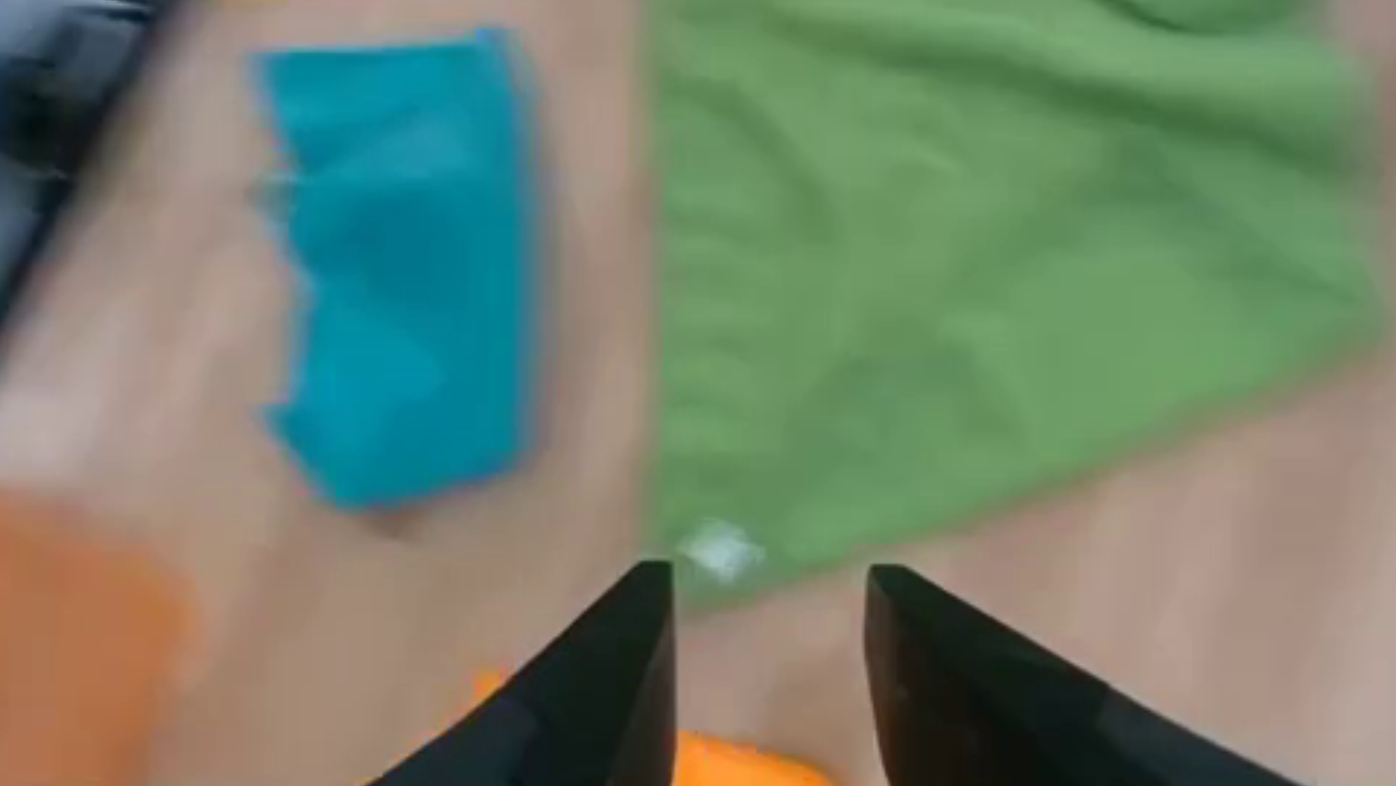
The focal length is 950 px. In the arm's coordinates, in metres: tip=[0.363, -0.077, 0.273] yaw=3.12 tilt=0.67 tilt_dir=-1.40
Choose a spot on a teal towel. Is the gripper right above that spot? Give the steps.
Teal towel: at (401, 203)
Where the gripper would land: (797, 714)
Gap right in the image ≈ -0.167 m
Gap up in the image ≈ 0.219 m
Image right, in the arm's axes = (cos(yaw), sin(yaw)) = (cos(3.12), sin(3.12)) = (-1.000, 0.022)
Image up, in the arm's axes = (-sin(yaw), cos(yaw)) = (-0.022, -1.000)
Move = gap right × image right + gap up × image up = -0.167 × (-1.000, 0.022) + 0.219 × (-0.022, -1.000) = (0.162, -0.223) m
New position = tip + move = (0.363, -0.077) + (0.162, -0.223) = (0.525, -0.300) m
Length of the move = √(0.162² + (-0.223)²) = 0.276 m
Lined up (within 0.02 m)? 0.276 ≥ 0.02, so no
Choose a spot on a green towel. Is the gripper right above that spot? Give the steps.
Green towel: at (1017, 135)
Where the gripper would land: (797, 714)
Gap right in the image ≈ 0.105 m
Gap up in the image ≈ 0.243 m
Image right, in the arm's axes = (cos(yaw), sin(yaw)) = (cos(3.12), sin(3.12)) = (-1.000, 0.022)
Image up, in the arm's axes = (-sin(yaw), cos(yaw)) = (-0.022, -1.000)
Move = gap right × image right + gap up × image up = 0.105 × (-1.000, 0.022) + 0.243 × (-0.022, -1.000) = (-0.110, -0.241) m
New position = tip + move = (0.363, -0.077) + (-0.110, -0.241) = (0.253, -0.318) m
Length of the move = √((-0.110)² + (-0.241)²) = 0.265 m
Lined up (within 0.02 m)? 0.265 ≥ 0.02, so no
